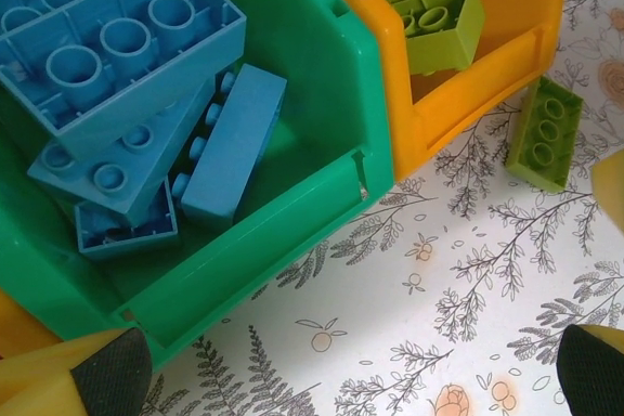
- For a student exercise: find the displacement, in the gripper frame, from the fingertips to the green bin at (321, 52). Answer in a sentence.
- For the tool tip to get to the green bin at (321, 52), move it 1.0cm left, 5.2cm up and 8.3cm forward.
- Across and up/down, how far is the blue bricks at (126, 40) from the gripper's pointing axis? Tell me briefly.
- Move 6.7cm left and 5.8cm up.
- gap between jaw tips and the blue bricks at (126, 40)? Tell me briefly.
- The blue bricks at (126, 40) lie roughly 10.8cm from the fingertips.
